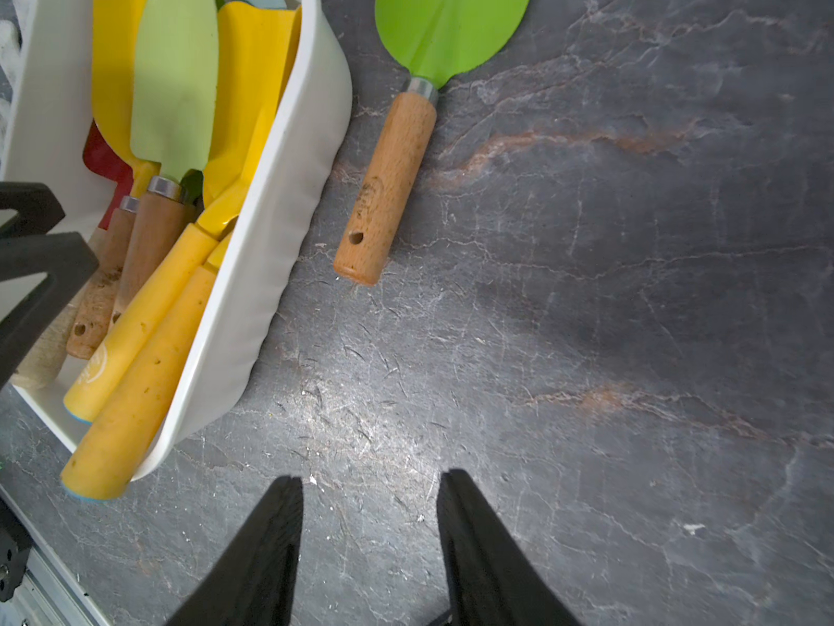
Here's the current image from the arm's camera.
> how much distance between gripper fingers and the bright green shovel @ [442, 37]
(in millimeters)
182
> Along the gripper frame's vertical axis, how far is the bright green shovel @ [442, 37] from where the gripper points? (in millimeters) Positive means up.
118
